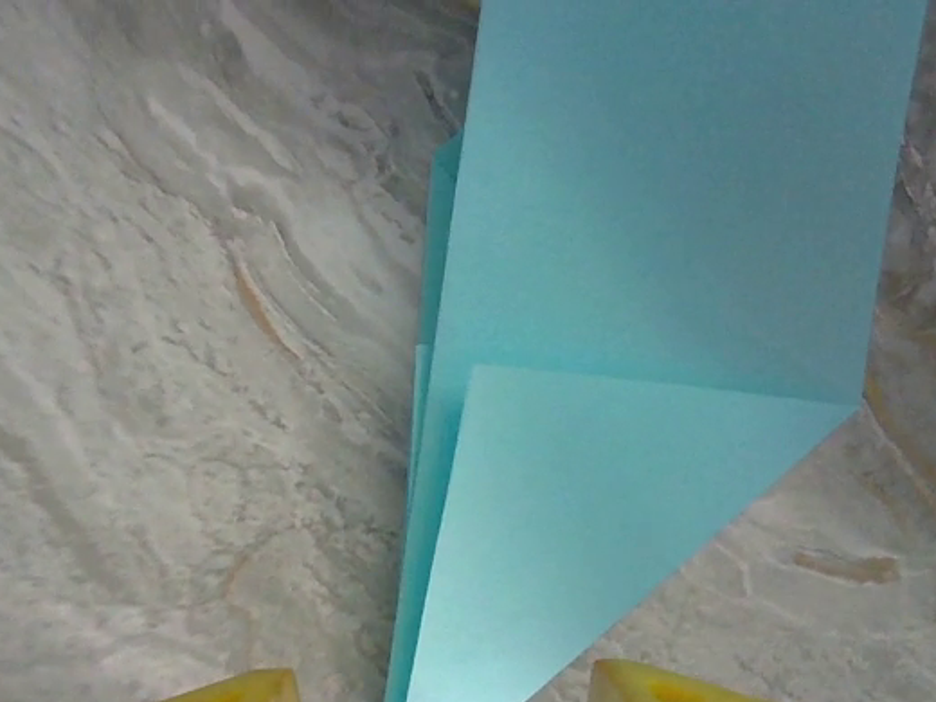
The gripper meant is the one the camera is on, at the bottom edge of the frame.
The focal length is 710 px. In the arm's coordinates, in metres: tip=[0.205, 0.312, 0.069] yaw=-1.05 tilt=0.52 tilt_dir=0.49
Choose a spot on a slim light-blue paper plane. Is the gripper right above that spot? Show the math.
Slim light-blue paper plane: at (652, 359)
Going straight down, the gripper lands at: (442, 637)
Gap right in the picture ~ 0.043 m
Gap up in the picture ~ 0.053 m
Picture right, in the arm's axes = (cos(yaw), sin(yaw)) = (cos(-1.05), sin(-1.05)) = (0.498, -0.867)
Picture up, in the arm's axes = (-sin(yaw), cos(yaw)) = (0.867, 0.498)
Move = gap right * picture right + gap up * picture up = 0.043 * (0.498, -0.867) + 0.053 * (0.867, 0.498) = (0.067, -0.011) m
New position = tip + move = (0.205, 0.312) + (0.067, -0.011) = (0.272, 0.301) m
Length of the move = sqrt(0.067**2 + (-0.011)**2) = 0.068 m
Lined up (within 0.02 m)? 0.068 >= 0.02, so no
